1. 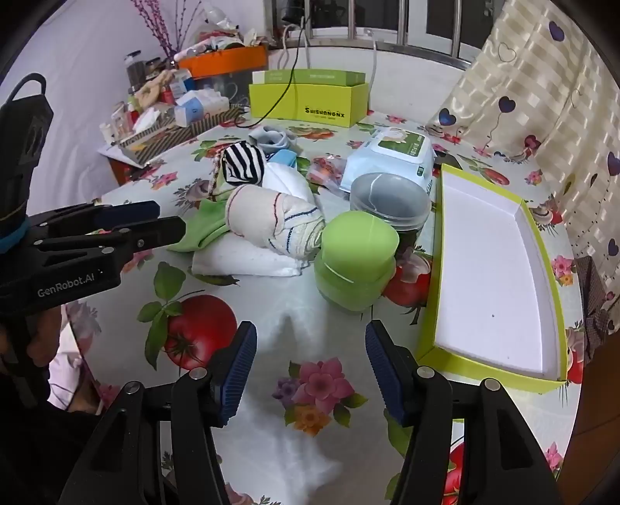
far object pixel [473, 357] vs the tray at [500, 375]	Pixel [473, 357].
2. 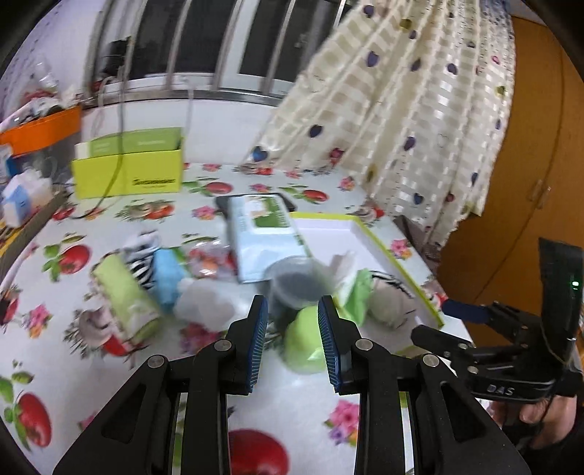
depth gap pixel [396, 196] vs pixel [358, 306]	518 millimeters.
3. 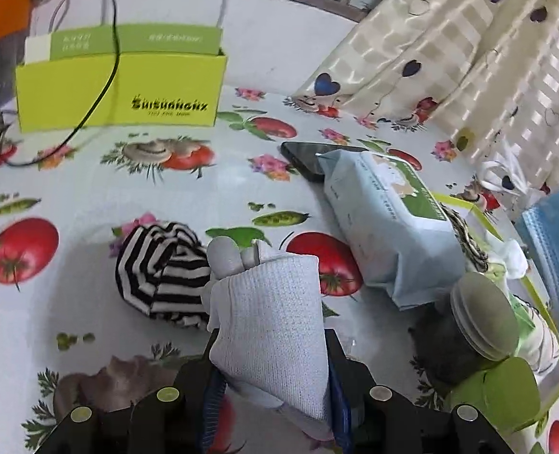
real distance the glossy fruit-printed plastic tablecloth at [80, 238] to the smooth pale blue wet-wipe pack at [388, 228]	211 millimeters.
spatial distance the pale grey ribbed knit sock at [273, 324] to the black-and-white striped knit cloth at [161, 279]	84 millimeters.
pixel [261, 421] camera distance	125 millimeters.
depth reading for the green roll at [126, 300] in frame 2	166 millimeters.
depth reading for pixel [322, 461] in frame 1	108 millimeters.
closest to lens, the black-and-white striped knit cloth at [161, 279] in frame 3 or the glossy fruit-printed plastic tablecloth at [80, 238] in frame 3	The black-and-white striped knit cloth.
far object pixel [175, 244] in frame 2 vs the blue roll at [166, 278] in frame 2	Pixel [175, 244] in frame 2.
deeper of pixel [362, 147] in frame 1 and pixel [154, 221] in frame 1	Pixel [362, 147] in frame 1.
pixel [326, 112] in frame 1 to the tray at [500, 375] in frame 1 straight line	521 millimeters.
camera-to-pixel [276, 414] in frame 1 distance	129 millimeters.
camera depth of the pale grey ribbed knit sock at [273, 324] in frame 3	86 millimeters.
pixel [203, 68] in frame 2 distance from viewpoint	449 millimeters.
